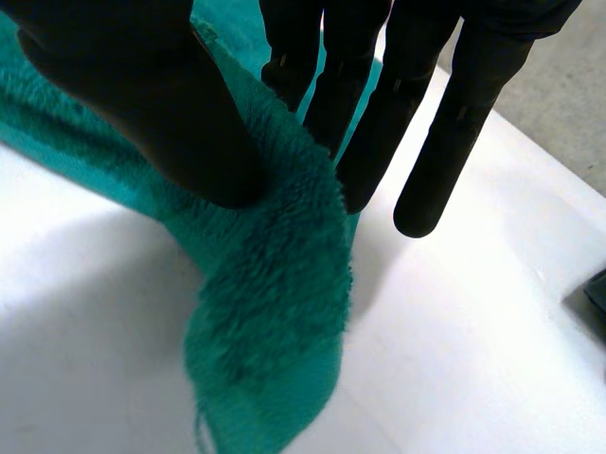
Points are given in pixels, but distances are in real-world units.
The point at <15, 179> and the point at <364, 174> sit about 11.7 cm from each other.
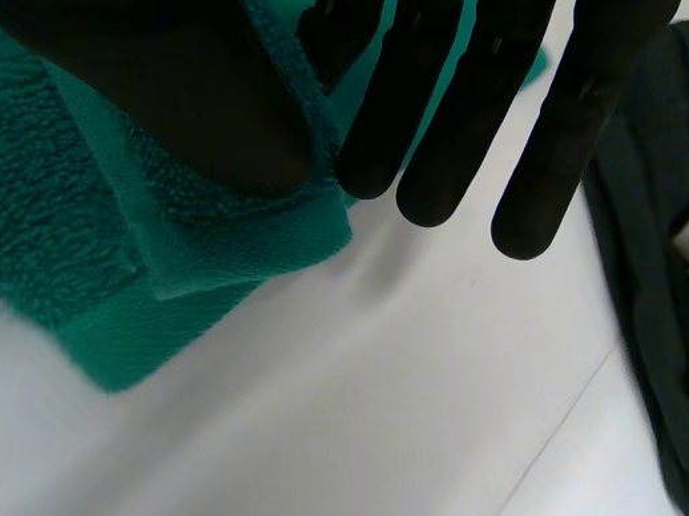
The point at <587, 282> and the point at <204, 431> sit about 19.0 cm from each other.
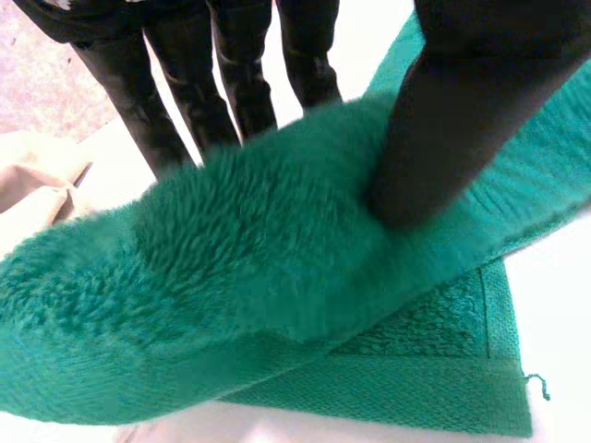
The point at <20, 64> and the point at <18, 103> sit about 5.6 cm from each other.
